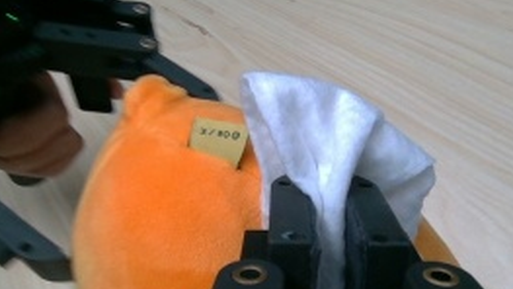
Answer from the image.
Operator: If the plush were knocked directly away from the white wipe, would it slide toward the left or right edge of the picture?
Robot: left
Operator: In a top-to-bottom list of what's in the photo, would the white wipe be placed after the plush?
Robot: no
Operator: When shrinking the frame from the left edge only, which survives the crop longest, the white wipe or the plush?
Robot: the white wipe
